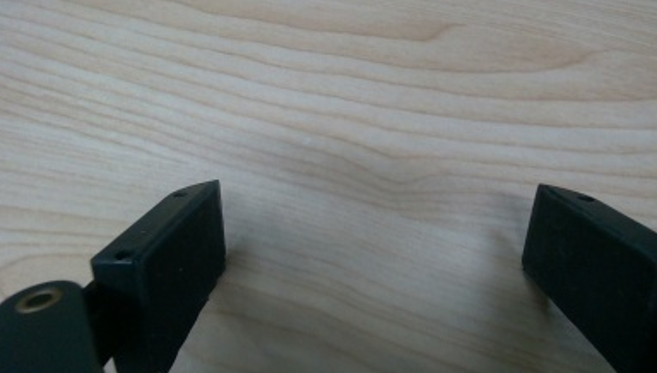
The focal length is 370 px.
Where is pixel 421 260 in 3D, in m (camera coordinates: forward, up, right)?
(0.104, -0.021, 0.026)

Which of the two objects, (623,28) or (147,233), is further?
(623,28)

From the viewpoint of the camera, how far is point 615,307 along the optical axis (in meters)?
0.066

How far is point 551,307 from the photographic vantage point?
9.9cm

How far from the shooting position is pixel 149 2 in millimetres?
153

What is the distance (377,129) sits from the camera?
0.123m

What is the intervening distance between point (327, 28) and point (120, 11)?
0.277ft

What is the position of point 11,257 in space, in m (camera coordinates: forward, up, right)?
(0.107, -0.020, -0.090)

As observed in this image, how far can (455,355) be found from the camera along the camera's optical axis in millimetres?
94

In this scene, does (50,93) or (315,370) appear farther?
(50,93)

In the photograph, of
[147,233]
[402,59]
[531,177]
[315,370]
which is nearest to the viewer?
[147,233]

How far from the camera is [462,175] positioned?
11.5cm

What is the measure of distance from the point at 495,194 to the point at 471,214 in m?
0.011

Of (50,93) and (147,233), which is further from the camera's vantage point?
(50,93)

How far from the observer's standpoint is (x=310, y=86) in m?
0.131

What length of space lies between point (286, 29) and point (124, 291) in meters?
0.115

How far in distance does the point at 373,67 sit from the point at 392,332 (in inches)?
3.53

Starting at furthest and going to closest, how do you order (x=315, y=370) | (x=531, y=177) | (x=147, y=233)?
(x=531, y=177), (x=315, y=370), (x=147, y=233)

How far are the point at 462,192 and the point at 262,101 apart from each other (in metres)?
0.072

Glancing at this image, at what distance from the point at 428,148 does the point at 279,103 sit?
0.171 ft

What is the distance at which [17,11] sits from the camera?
0.152 m

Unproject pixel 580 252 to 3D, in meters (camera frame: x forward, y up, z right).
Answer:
(0.073, -0.013, 0.051)

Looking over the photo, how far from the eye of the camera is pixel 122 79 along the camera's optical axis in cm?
13.4
